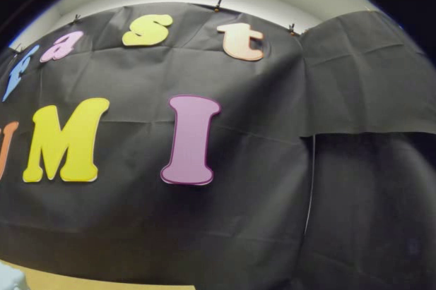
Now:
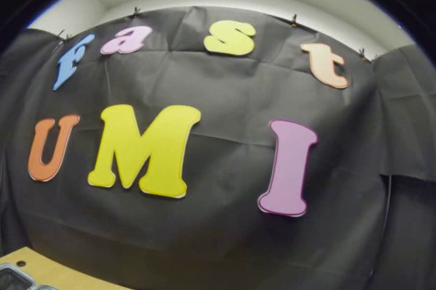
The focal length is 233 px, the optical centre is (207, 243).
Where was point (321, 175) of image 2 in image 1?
[228, 142]
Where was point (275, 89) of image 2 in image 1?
[182, 69]
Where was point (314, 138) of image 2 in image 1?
[216, 108]
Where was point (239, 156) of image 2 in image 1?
[142, 135]
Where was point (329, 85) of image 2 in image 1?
[241, 59]
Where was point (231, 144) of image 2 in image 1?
[136, 125]
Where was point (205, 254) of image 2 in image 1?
[123, 232]
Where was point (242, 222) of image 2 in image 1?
[149, 197]
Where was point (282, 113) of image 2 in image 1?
[185, 90]
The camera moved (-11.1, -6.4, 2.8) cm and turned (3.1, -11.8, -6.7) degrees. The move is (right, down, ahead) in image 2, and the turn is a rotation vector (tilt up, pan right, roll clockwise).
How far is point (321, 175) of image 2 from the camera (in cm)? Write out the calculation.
In image 1: (228, 142)
Lens distortion: too large to triangulate
Estimated depth ≈ 66.2 cm
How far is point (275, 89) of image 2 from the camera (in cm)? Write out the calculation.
In image 1: (182, 69)
Lens distortion: too large to triangulate
Estimated depth ≈ 58.9 cm
